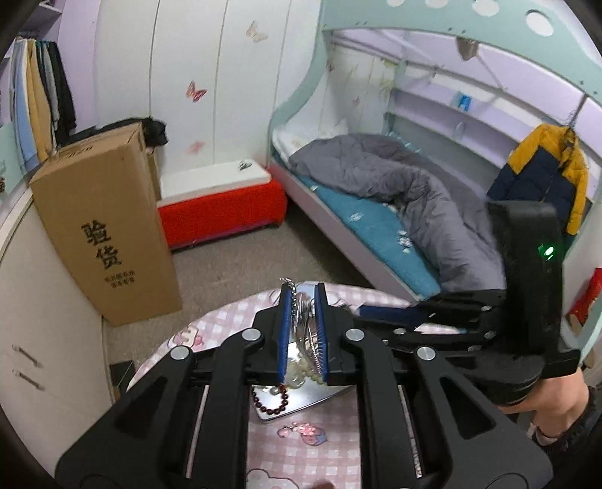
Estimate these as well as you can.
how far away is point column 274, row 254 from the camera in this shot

Point column 274, row 254 sits about 138.6 centimeters away.

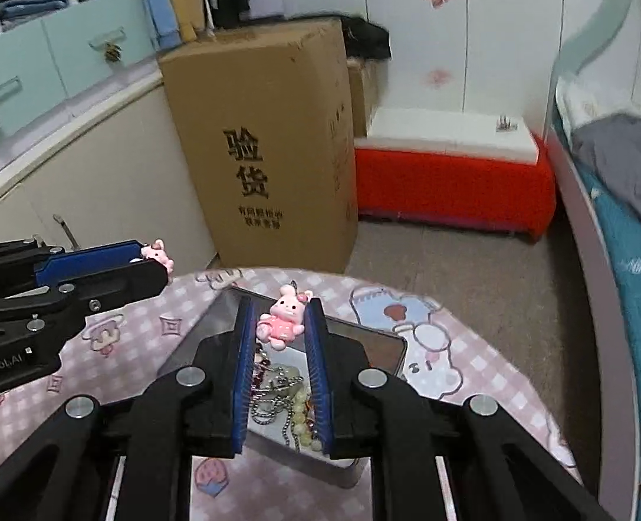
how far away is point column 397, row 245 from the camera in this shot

Point column 397, row 245 sits about 139.1 centimeters away.

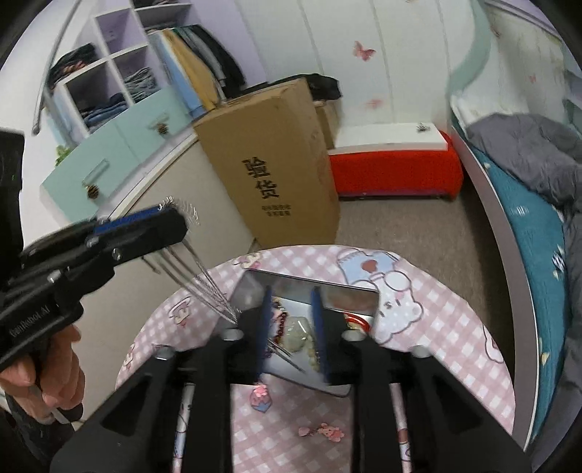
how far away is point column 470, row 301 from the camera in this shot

Point column 470, row 301 sits about 73.0 centimeters away.

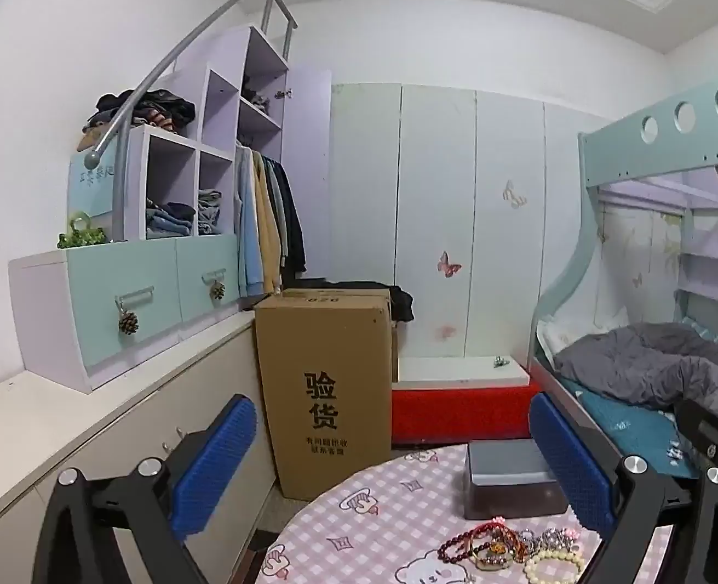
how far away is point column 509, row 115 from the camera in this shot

Point column 509, row 115 sits about 151.3 centimeters away.

